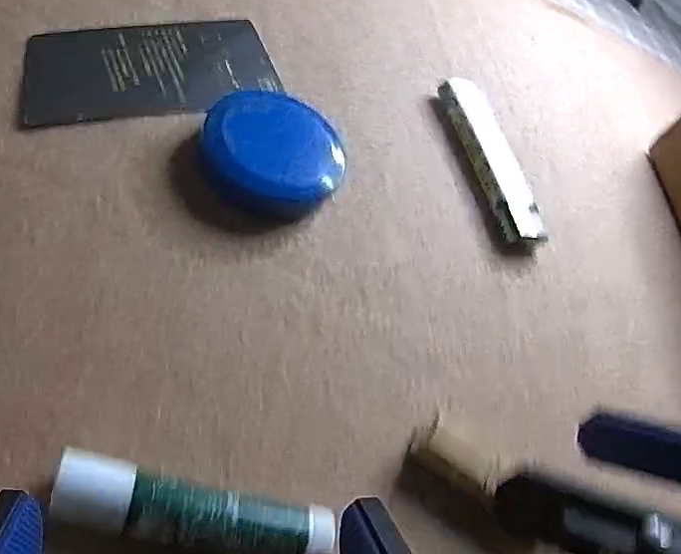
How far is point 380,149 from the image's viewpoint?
243 mm

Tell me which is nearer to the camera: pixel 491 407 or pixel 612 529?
pixel 612 529

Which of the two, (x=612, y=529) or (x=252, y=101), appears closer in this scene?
(x=612, y=529)

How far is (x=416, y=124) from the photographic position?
0.26 metres

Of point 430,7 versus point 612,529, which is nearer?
point 612,529

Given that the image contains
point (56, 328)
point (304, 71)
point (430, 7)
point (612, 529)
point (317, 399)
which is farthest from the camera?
point (430, 7)

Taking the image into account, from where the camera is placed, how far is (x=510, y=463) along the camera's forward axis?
0.654 feet

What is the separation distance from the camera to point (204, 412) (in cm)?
16.4

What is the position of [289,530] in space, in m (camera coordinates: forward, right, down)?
(0.141, -0.011, 0.062)

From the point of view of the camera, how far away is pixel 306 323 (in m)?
0.19

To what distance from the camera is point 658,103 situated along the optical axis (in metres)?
0.41

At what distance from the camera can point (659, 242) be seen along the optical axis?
31.1 centimetres

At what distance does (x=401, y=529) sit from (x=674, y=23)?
0.66 m

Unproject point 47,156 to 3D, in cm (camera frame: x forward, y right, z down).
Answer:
(18.1, -9.3, -4.1)

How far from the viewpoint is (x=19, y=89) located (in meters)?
0.19

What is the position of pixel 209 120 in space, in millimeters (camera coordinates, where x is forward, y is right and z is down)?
(198, -42, -53)

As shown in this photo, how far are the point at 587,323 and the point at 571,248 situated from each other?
0.120 ft

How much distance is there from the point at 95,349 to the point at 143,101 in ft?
0.32

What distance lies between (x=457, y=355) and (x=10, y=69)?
190 mm

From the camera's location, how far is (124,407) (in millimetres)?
154

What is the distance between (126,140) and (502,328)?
0.493 feet

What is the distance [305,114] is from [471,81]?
12.4 cm

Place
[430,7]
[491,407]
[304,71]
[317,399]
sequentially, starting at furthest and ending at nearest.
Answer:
[430,7] → [304,71] → [491,407] → [317,399]
